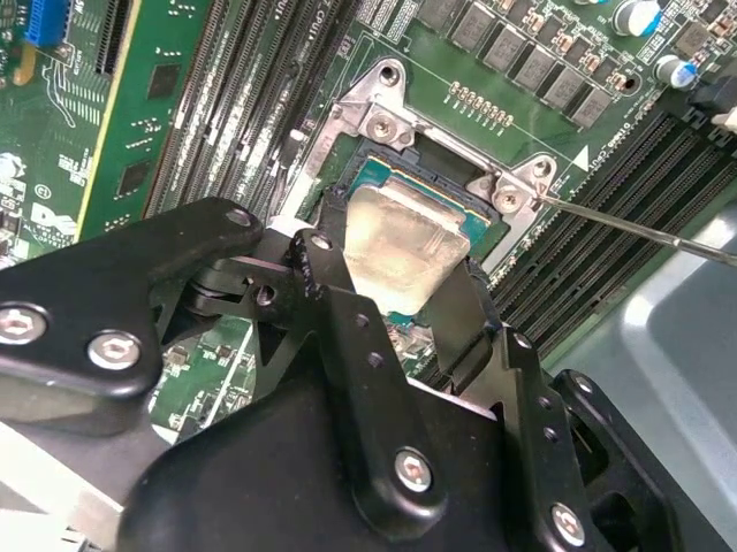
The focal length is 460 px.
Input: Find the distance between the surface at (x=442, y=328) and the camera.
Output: 14.4cm.
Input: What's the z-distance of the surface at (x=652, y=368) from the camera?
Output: 15.4cm.
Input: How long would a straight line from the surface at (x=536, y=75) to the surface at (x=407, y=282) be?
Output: 7.3cm.
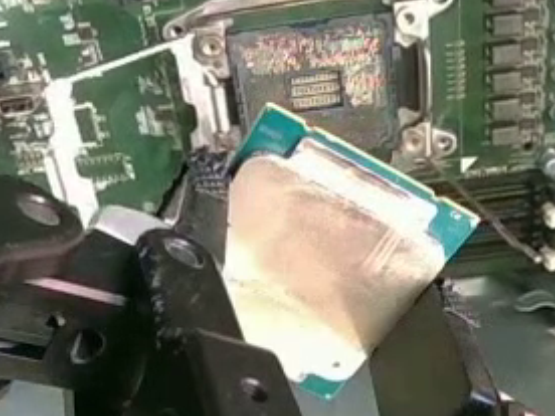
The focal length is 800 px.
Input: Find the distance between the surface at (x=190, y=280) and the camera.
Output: 10.7cm.
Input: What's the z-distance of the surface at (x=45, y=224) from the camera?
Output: 10.2cm.
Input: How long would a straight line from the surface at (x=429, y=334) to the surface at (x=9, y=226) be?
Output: 7.7cm.
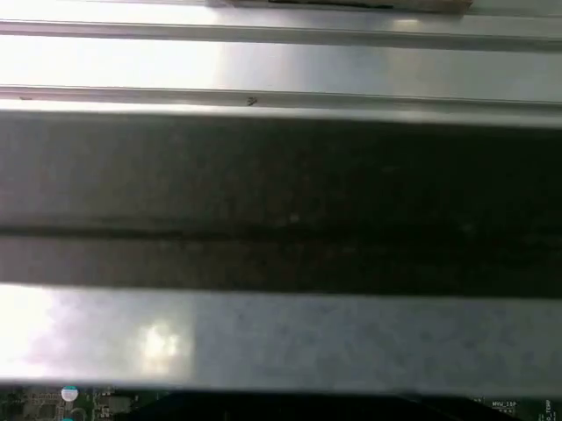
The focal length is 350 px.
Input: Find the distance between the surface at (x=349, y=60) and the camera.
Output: 20.6cm.
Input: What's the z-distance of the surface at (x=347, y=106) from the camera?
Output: 20.5cm.
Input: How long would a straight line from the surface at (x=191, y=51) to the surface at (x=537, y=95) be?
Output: 20.6cm.
